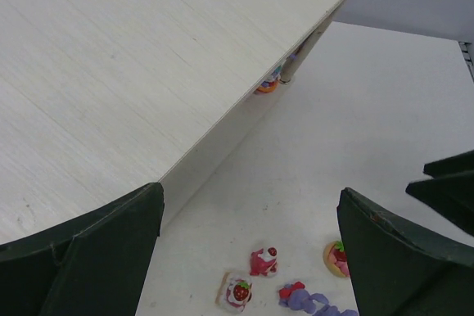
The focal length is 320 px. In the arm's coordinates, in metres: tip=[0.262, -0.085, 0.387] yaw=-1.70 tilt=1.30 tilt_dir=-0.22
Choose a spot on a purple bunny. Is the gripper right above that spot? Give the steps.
Purple bunny: at (295, 297)
Going straight down, the gripper lands at: (179, 260)
Gap right in the image: about 0.168 m
Gap up in the image: about -0.049 m
Image right, in the arm's axes = (cos(yaw), sin(yaw)) = (cos(-1.70), sin(-1.70)) = (-0.129, -0.992)
Image up, in the arm's axes = (-sin(yaw), cos(yaw)) = (0.992, -0.129)
Move = gap right * image right + gap up * image up = 0.168 * (-0.129, -0.992) + (-0.049) * (0.992, -0.129) = (-0.070, -0.160) m
Goal = tip + move = (0.262, -0.085) + (-0.070, -0.160) = (0.192, -0.245) m
Length of the move = sqrt((-0.070)^2 + (-0.160)^2) = 0.175 m
Lined up (within 0.02 m)? 0.175 >= 0.02, so no
